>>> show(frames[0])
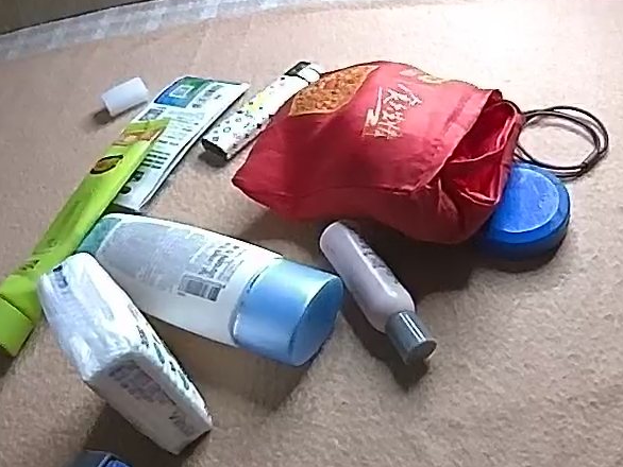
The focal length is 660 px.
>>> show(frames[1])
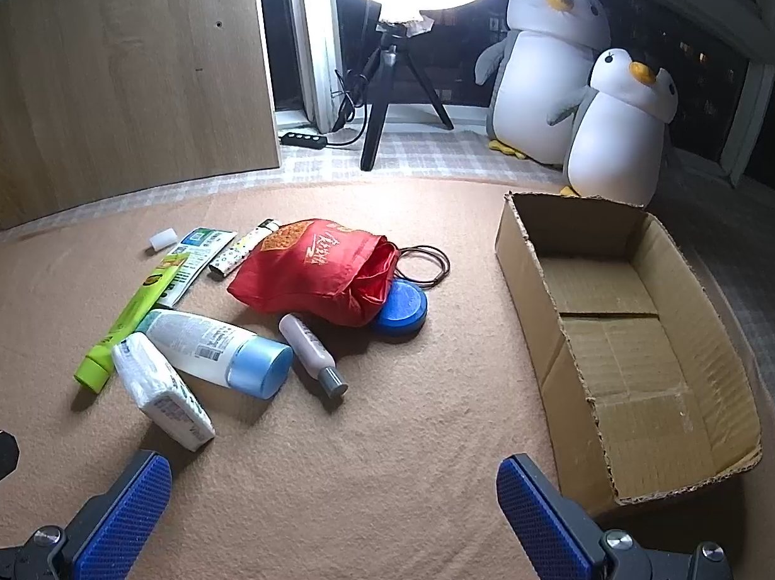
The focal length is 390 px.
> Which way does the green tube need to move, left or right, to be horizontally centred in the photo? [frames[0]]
Right.
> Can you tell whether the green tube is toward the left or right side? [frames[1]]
Left.
